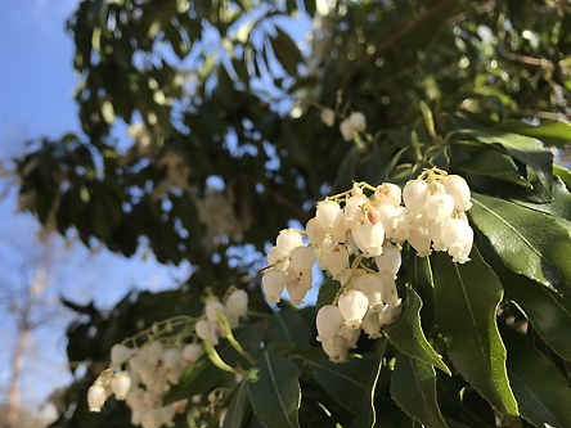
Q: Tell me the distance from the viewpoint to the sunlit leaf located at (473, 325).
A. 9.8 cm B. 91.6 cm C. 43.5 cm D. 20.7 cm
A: D
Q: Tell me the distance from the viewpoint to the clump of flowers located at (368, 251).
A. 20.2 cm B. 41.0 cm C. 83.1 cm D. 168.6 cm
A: A
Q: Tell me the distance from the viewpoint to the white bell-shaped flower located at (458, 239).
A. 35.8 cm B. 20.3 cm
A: B
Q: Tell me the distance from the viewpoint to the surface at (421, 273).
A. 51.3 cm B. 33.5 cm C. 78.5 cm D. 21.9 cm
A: D
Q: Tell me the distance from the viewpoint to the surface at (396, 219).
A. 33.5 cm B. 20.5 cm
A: B
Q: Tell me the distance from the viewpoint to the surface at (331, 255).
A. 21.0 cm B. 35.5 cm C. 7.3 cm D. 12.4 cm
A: A
